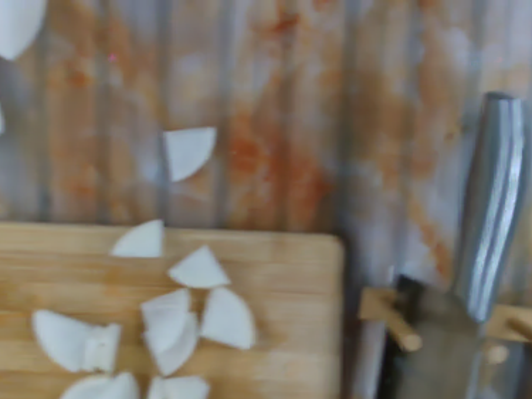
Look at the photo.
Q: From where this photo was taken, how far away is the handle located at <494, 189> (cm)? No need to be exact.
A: Approx. 32cm.
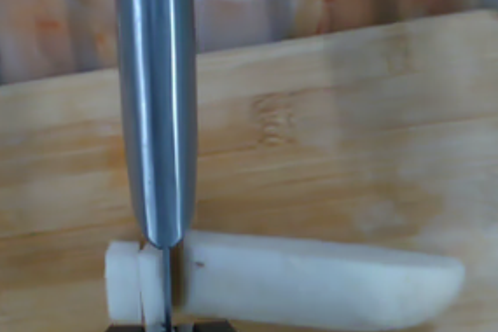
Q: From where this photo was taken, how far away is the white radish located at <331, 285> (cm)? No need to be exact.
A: Approx. 28cm.
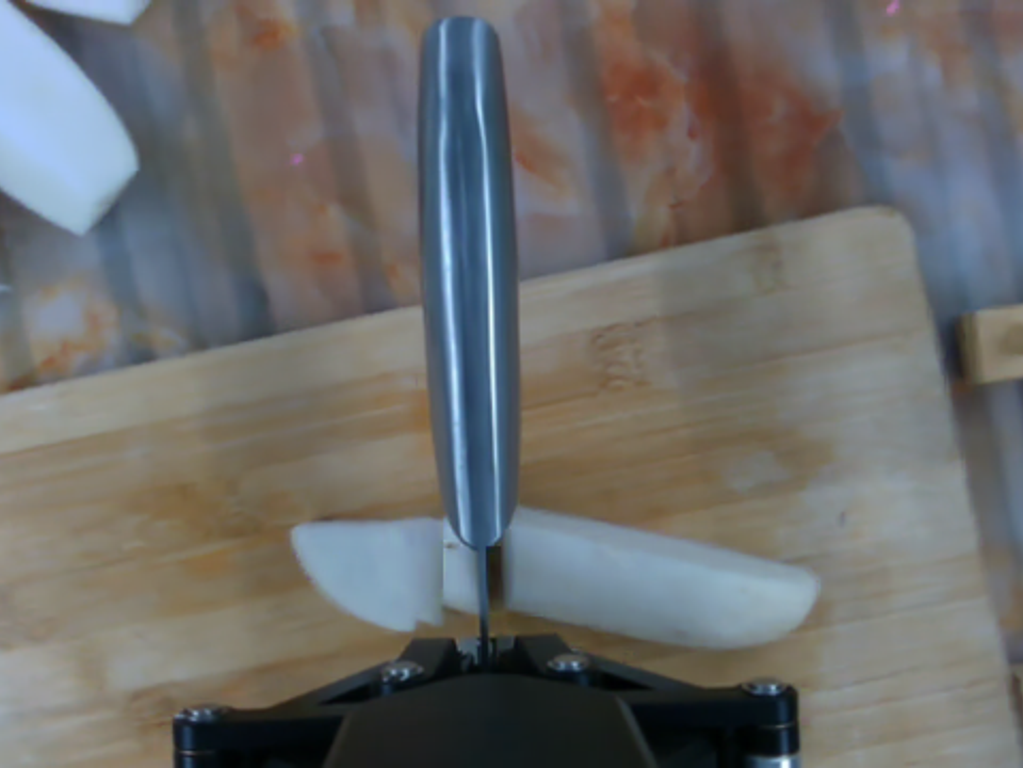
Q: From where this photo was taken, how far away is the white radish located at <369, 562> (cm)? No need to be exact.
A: Approx. 29cm.
